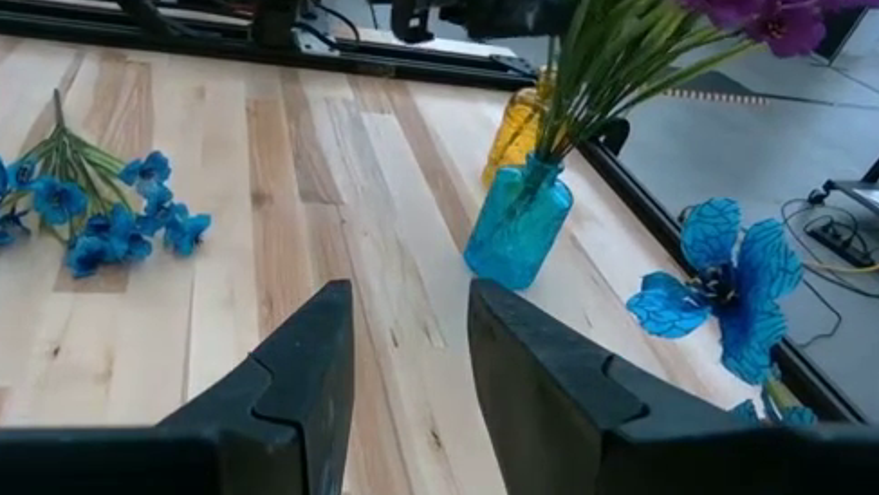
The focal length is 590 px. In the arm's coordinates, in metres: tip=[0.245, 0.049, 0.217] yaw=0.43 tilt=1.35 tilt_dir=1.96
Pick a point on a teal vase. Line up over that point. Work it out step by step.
Teal vase: pixel (517, 232)
Going straight down, the gripper lands: below the image
Offset right in the image ≈ 0.144 m
Offset up in the image ≈ 0.287 m
Image right, in the arm's axes = (cos(yaw), sin(yaw)) = (cos(0.43), sin(0.43)) = (0.909, 0.417)
Image up, in the arm's axes = (-sin(yaw), cos(yaw)) = (-0.417, 0.909)
Move = offset right × image right + offset up × image up = 0.144 × (0.909, 0.417) + 0.287 × (-0.417, 0.909) = (0.011, 0.321) m
Goal = tip + move = (0.245, 0.049) + (0.011, 0.321) = (0.256, 0.370) m
Distance to move = √(0.011² + 0.321²) = 0.321 m
Lined up already (within 0.02 m)? 0.321 ≥ 0.02, so no
